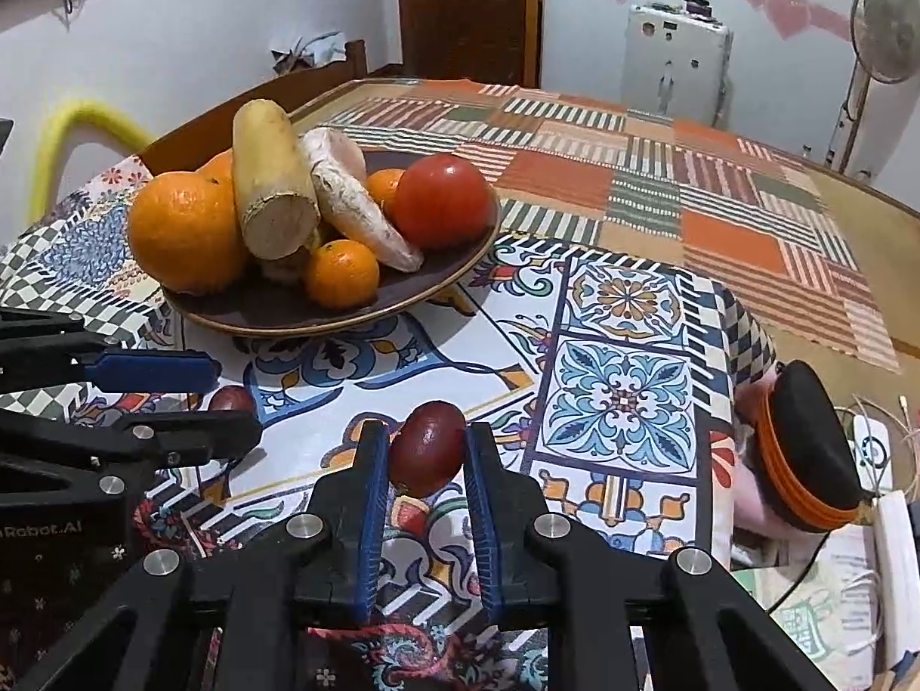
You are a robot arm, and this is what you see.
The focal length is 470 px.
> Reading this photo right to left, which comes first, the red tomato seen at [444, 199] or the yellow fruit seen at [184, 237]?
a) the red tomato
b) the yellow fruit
a
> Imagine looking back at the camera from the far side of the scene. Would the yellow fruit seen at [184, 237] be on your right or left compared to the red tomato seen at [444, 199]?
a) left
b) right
b
